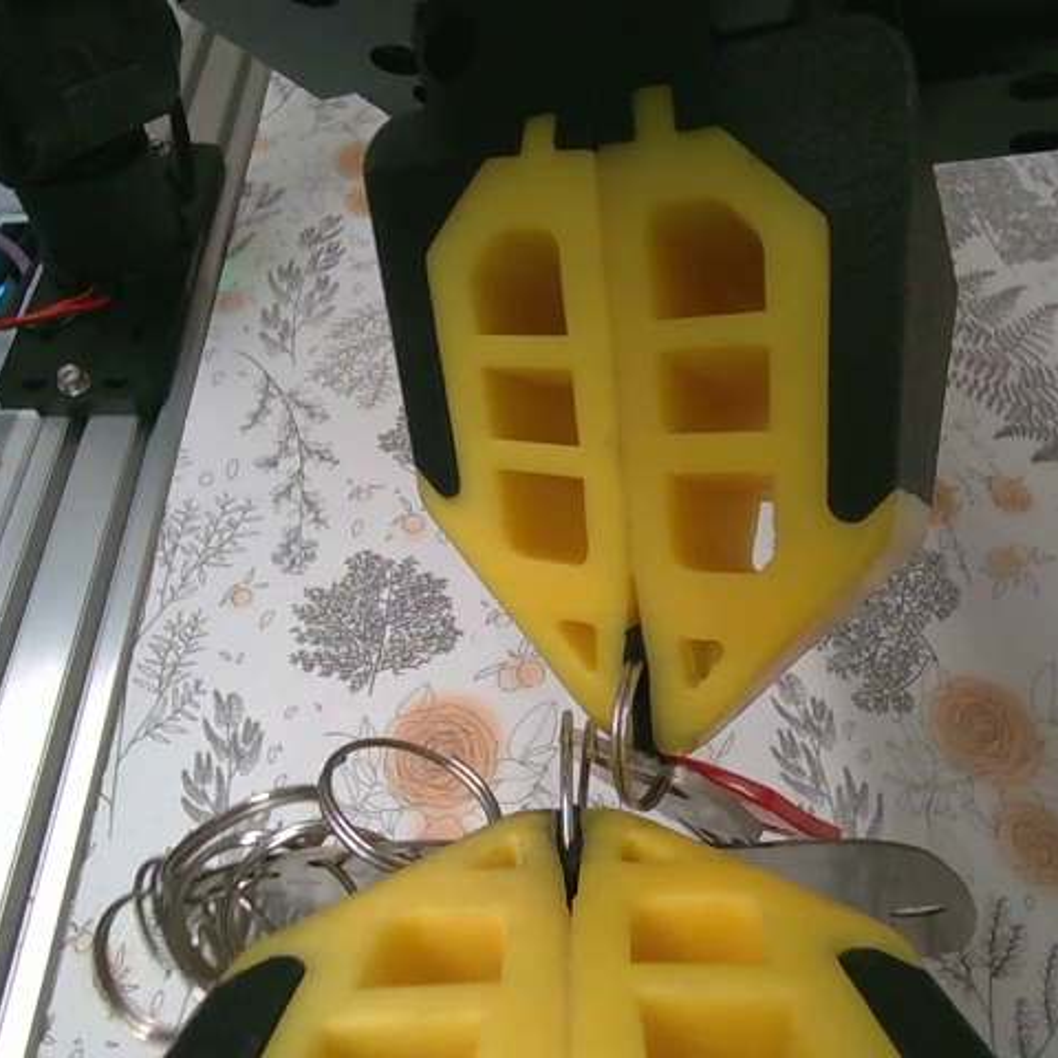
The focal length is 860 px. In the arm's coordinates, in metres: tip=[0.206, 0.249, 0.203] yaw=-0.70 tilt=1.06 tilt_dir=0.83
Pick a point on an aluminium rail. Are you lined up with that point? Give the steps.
Aluminium rail: pixel (23, 574)
Where the gripper would land if lowered straight down: (516, 1037)
Error right in the picture ≈ -0.195 m
Error up in the picture ≈ 0.156 m
Picture right, in the arm's axes = (cos(yaw), sin(yaw)) = (cos(-0.70), sin(-0.70)) = (0.765, -0.644)
Picture up, in the arm's axes = (-sin(yaw), cos(yaw)) = (0.644, 0.765)
Move = error right * picture right + error up * picture up = -0.195 * (0.765, -0.644) + 0.156 * (0.644, 0.765) = (-0.049, 0.245) m
New position = tip + move = (0.206, 0.249) + (-0.049, 0.245) = (0.157, 0.494) m
Length of the move = sqrt((-0.049)^2 + 0.245^2) = 0.250 m
Lined up (within 0.02 m)? 0.250 >= 0.02, so no
